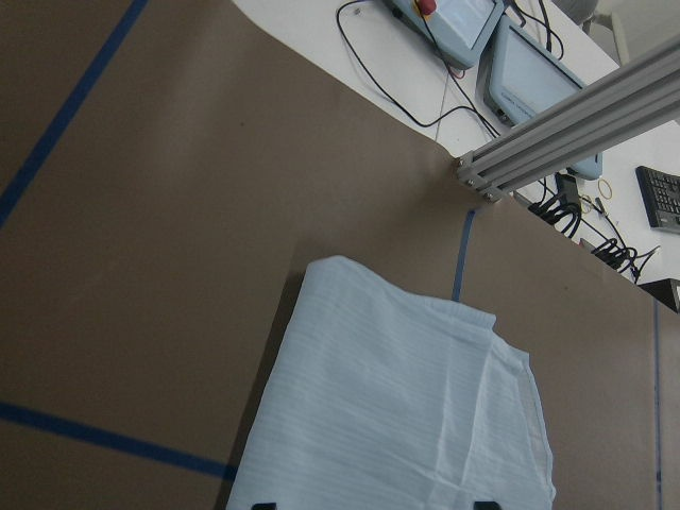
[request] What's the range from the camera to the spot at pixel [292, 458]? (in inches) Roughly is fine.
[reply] I'd say 15 inches.
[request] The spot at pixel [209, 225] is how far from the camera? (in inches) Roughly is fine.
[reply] About 16 inches.
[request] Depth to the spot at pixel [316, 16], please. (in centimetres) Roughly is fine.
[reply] I'd estimate 68 centimetres.
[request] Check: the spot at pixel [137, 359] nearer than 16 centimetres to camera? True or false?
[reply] false
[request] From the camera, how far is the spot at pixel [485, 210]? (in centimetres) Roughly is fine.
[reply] 60 centimetres or so.
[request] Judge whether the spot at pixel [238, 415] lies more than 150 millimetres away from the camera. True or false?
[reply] true
